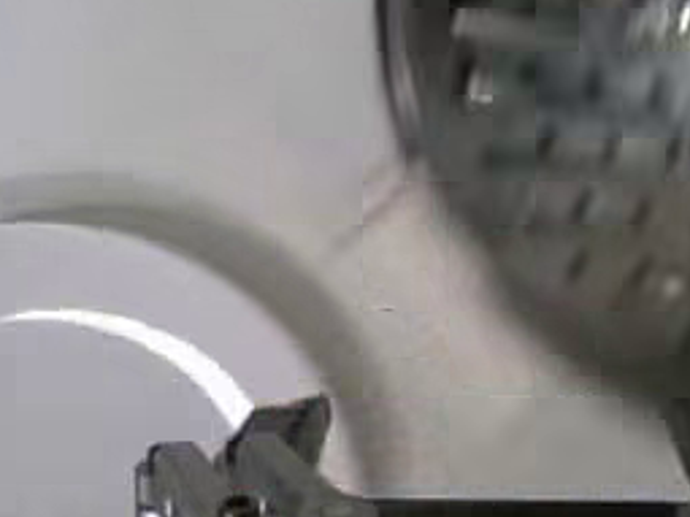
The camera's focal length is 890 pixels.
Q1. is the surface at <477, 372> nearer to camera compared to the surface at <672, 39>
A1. No.

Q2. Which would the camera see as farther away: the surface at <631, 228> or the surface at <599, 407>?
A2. surface at <599, 407>

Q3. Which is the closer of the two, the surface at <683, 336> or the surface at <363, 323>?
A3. surface at <683, 336>

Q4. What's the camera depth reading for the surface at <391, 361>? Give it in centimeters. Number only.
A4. 48.4

